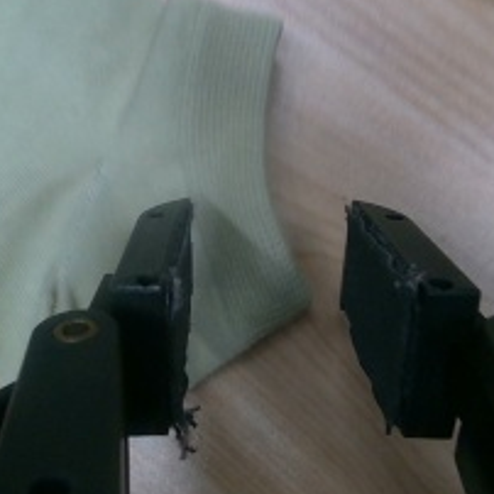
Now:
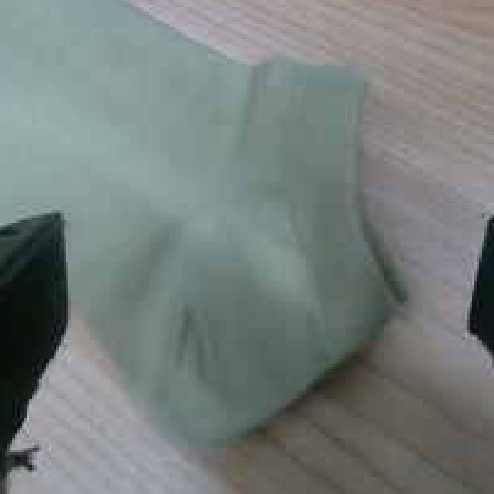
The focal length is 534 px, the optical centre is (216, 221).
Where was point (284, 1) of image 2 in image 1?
out of view
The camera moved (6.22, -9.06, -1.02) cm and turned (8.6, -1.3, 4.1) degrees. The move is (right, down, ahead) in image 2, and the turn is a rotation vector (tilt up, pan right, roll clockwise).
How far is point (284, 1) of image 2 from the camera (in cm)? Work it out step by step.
Same point in image 1: out of view, so can't triangulate
Depth by eye ≈ 16.4 cm
